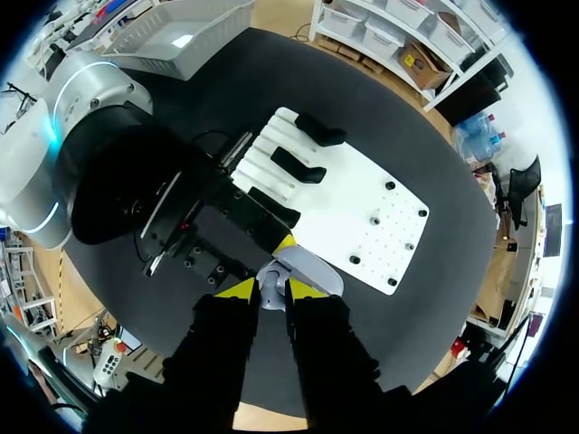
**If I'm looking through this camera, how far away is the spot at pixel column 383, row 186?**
9.8 inches

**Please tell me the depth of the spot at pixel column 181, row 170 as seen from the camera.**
4.2 inches

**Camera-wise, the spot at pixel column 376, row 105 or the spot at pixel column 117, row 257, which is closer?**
the spot at pixel column 117, row 257

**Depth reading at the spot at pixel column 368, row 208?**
9.7 inches

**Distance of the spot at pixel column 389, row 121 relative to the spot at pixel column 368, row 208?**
6.6 inches

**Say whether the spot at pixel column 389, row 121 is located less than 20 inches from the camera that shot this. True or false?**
true

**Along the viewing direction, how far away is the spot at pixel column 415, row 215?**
9.7 inches

